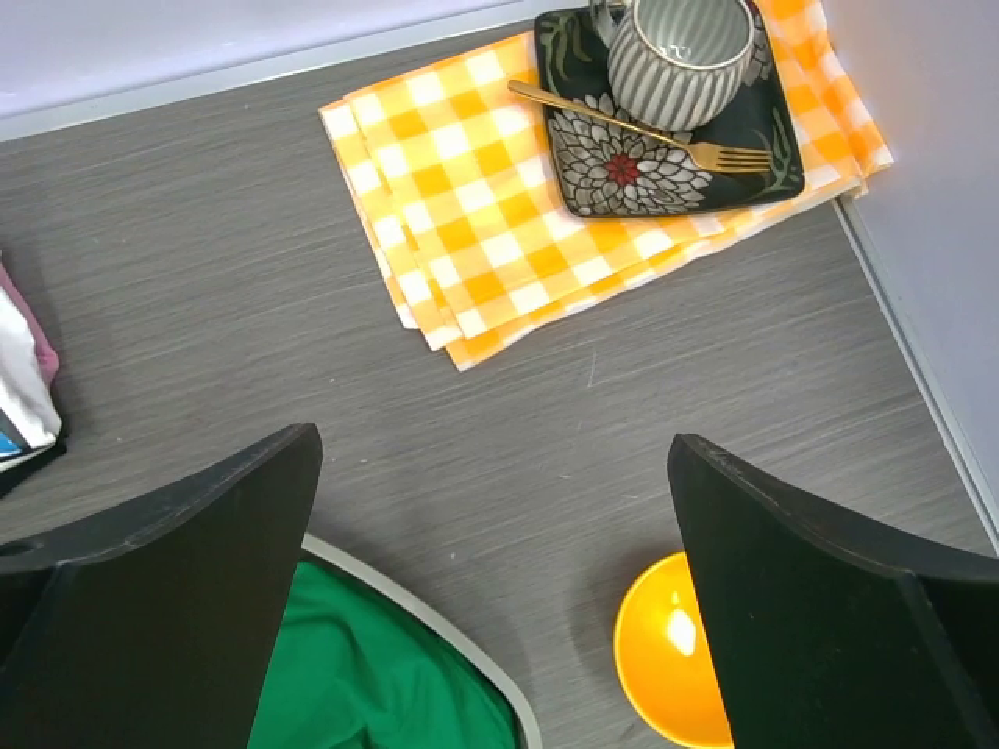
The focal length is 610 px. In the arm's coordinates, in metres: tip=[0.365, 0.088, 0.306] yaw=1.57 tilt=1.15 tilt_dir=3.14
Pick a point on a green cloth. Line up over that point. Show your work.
Green cloth: at (362, 678)
Where the gripper would land: (496, 513)
Error right in the image ≈ -0.076 m
Error up in the image ≈ -0.096 m
Image right, in the arm's axes = (cos(yaw), sin(yaw)) = (cos(1.57), sin(1.57)) = (0.001, 1.000)
Image up, in the arm's axes = (-sin(yaw), cos(yaw)) = (-1.000, 0.001)
Move = error right · image right + error up · image up = -0.076 · (0.001, 1.000) + (-0.096) · (-1.000, 0.001) = (0.096, -0.076) m
Target = tip + move = (0.365, 0.088) + (0.096, -0.076) = (0.461, 0.012) m
Distance to move = √(0.096² + (-0.076)²) = 0.122 m
Lined up already (within 0.02 m)? 0.122 ≥ 0.02, so no
